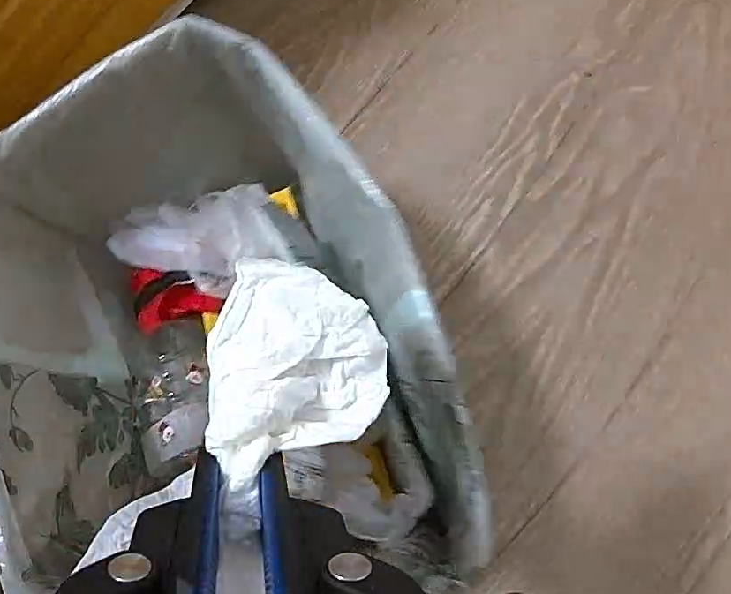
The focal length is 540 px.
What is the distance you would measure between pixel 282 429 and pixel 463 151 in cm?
28.5

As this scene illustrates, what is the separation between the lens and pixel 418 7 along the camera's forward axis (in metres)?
0.393

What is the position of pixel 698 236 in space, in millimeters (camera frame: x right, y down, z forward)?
(230, -42, 317)

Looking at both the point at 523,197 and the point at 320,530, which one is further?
the point at 523,197

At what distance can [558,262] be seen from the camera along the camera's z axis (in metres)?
0.331

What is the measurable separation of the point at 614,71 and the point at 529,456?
0.282 metres

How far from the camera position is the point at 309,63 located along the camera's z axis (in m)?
0.393

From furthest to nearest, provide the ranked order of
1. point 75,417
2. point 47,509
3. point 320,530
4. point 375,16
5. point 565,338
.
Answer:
point 375,16 → point 565,338 → point 75,417 → point 47,509 → point 320,530

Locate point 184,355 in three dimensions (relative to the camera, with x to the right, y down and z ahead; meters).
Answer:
(-0.105, 0.034, 0.303)

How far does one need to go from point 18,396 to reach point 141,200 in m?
0.133

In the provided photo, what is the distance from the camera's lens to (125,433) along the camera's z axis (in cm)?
28.8

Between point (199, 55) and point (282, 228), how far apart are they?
3.77 inches

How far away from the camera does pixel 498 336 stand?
0.328 metres

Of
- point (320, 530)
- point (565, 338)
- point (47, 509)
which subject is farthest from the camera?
point (565, 338)

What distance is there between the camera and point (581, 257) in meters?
0.329

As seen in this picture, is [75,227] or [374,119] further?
[374,119]

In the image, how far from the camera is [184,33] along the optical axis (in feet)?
0.701

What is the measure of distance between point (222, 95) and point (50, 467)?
8.11 inches

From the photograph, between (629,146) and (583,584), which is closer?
(583,584)

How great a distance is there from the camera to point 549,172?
34.5cm

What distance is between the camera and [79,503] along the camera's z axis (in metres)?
0.232

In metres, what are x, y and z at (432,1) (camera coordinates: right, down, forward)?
(0.065, -0.237, 0.393)

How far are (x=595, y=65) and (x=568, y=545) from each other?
1.081ft
